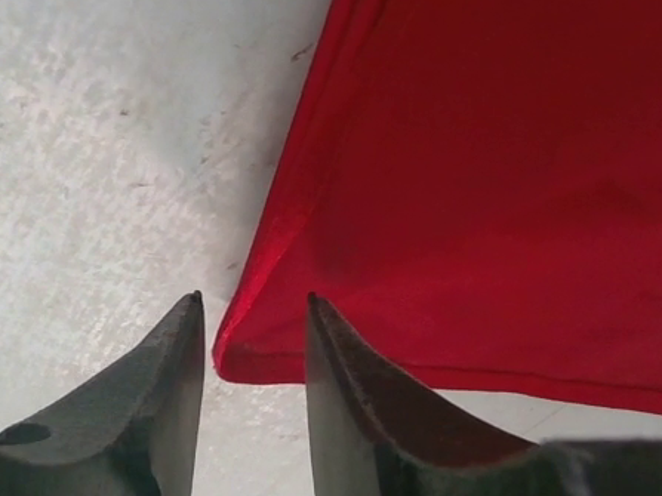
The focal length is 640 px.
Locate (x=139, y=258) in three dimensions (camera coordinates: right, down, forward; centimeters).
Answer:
(-5.2, 0.3, 16.9)

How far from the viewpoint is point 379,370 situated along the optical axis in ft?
0.329

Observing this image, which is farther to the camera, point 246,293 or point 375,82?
point 246,293

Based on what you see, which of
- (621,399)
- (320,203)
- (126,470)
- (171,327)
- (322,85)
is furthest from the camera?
(621,399)

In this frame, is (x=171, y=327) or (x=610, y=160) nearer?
(x=171, y=327)

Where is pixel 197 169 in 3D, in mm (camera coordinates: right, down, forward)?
(-33, -19, 154)

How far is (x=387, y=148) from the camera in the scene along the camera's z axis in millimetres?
155

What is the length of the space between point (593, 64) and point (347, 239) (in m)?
0.070

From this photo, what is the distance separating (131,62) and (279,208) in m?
0.050

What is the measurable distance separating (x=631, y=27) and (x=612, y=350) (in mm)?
111

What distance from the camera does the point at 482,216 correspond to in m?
0.170

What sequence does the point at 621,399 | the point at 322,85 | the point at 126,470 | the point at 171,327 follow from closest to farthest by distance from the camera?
1. the point at 126,470
2. the point at 171,327
3. the point at 322,85
4. the point at 621,399

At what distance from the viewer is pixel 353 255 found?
17.3cm

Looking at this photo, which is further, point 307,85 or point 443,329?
point 443,329

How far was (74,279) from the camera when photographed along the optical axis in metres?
0.171

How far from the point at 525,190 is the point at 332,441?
9.8 centimetres

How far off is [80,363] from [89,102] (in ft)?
0.296

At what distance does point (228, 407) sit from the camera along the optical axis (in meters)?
0.216

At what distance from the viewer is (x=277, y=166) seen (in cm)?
15.7

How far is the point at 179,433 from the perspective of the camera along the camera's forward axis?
93mm

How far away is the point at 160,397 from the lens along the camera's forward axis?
8.6 cm

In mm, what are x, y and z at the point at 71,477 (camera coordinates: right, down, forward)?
(-17, 15, 41)

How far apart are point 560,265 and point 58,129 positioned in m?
0.139
